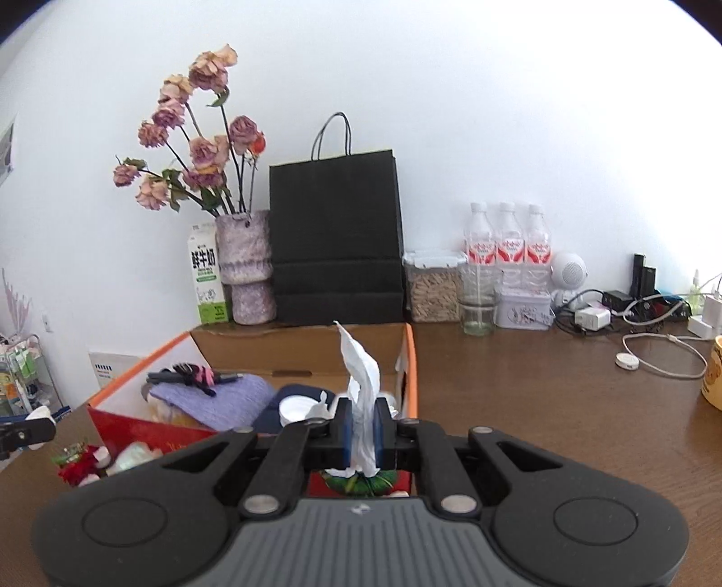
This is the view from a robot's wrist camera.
The box @ [135, 427] is at a depth of 246 millimeters.
Measured point to point, point [164, 449] and the box @ [135, 427] are 35 millimeters apart.
Taking depth into account, point [392, 258] and the brown table @ [541, 406] are 367 millimeters apart.
From where the picture was taken, the brown table @ [541, 406] is about 342 millimeters away.
Point [446, 267] is at a depth of 586 millimeters.
Relative to the camera, point [534, 260] sits at a depth of 606 millimeters.
The z-distance from the camera to point [518, 456] is 74 millimeters.
